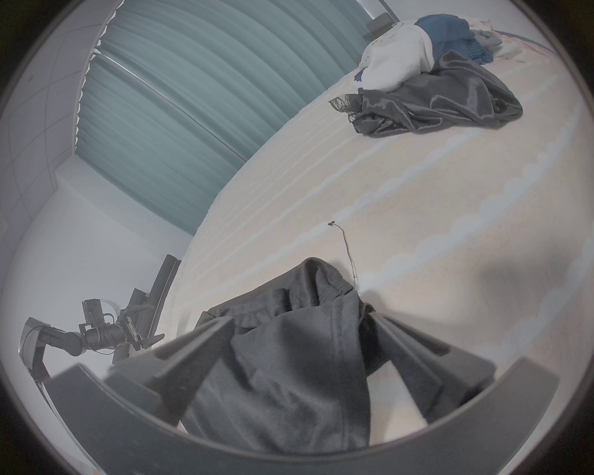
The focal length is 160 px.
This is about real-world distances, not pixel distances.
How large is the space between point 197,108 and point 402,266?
70.76 inches

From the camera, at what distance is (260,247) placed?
25.7 cm

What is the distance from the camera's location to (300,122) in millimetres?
600

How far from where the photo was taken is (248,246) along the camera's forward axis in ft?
0.96

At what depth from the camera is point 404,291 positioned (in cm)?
9.2

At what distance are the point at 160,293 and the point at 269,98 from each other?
2.56 meters

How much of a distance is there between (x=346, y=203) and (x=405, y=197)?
6.4 cm

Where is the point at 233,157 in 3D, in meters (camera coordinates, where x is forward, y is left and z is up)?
(1.454, 0.636, 0.813)

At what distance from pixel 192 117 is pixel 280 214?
165.2cm

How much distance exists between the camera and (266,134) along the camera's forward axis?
1305 mm

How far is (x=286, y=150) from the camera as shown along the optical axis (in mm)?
486

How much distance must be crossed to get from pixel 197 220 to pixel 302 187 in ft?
7.61

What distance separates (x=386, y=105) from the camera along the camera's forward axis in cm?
15.0

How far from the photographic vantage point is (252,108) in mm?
1125

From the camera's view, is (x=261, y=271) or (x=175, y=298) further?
(x=175, y=298)

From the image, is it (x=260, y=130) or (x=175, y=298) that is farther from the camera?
(x=260, y=130)

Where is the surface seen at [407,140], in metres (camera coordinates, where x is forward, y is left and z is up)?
(0.149, -0.133, 0.116)

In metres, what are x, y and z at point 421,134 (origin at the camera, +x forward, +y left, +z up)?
(0.138, -0.147, 0.122)

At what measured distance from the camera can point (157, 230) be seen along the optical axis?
1.88m

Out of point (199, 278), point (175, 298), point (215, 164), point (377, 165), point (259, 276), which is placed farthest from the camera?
point (215, 164)

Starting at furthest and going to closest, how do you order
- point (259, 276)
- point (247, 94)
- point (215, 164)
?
point (215, 164) > point (247, 94) > point (259, 276)

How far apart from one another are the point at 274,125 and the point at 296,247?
147.5 cm
